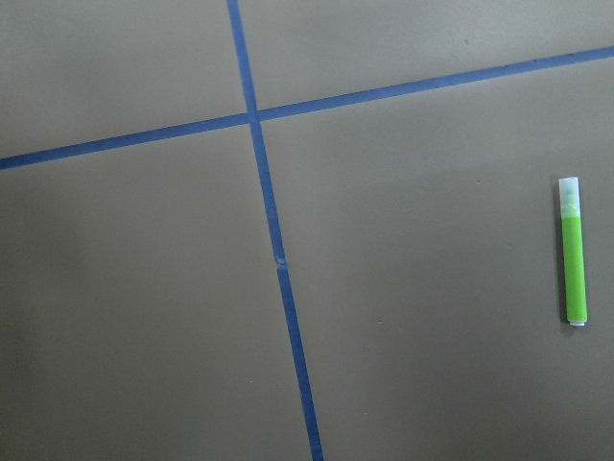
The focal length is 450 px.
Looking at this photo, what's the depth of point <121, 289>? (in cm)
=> Maybe 40.0 cm.
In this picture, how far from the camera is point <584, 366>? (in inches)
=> That's 16.0 in.
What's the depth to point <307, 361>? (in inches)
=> Roughly 15.8 in.
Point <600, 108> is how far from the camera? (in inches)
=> Somewhere near 16.3 in.
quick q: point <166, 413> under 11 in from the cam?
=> Nope
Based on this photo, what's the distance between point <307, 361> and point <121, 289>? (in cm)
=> Around 17.9 cm.
